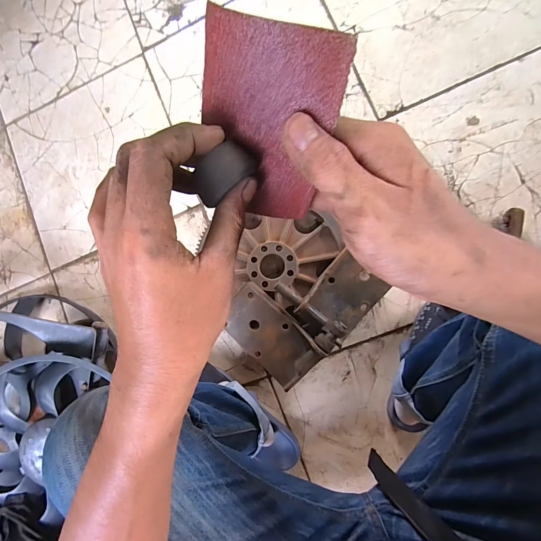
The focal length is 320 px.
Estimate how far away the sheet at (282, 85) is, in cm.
16.7
